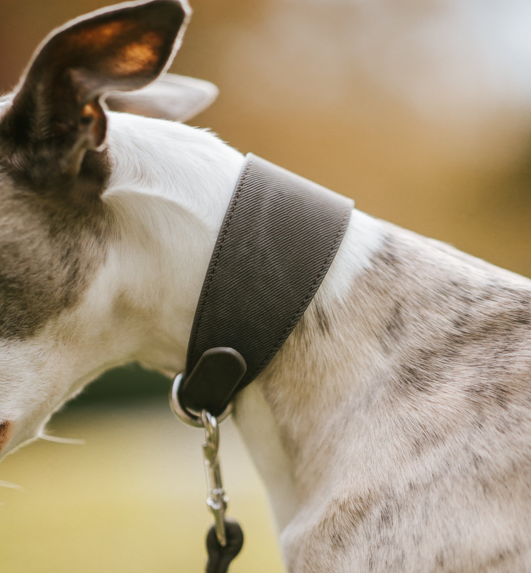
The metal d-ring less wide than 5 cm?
yes
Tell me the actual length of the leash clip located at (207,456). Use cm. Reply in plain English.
Looks like 7.7 cm.
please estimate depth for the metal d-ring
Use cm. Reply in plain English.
The camera is 30.2 cm from the metal d-ring.
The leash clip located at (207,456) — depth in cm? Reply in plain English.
About 30.7 cm.
